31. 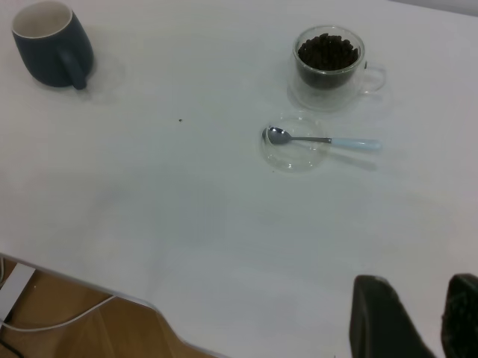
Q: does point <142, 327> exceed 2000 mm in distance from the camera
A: No
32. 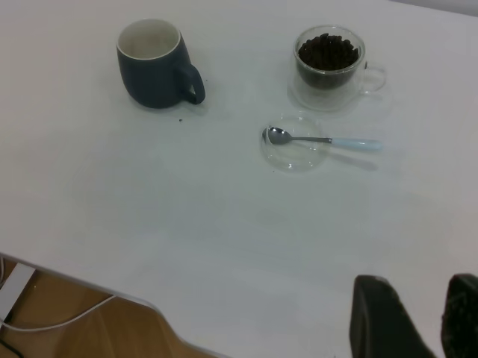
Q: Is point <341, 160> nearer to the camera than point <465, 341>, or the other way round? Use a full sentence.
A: Of the two, point <465, 341> and point <341, 160>, the one nearest the camera is point <465, 341>.
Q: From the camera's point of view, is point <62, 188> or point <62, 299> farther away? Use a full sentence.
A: Of point <62, 299> and point <62, 188>, the one farther from the camera is point <62, 299>.
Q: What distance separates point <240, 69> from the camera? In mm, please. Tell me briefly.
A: From the lens, point <240, 69> is about 644 mm away.
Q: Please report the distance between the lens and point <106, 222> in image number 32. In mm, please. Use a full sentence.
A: From the lens, point <106, 222> in image number 32 is about 525 mm away.
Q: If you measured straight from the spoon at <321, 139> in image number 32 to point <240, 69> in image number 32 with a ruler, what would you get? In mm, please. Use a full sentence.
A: The vector from the spoon at <321, 139> in image number 32 to point <240, 69> in image number 32 has a length of 163 mm.
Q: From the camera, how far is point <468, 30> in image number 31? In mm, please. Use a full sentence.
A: Seen from the camera, point <468, 30> in image number 31 lies at a depth of 665 mm.
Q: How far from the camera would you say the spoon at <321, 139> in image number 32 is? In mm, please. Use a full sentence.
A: The camera is separated from the spoon at <321, 139> in image number 32 by 574 mm.
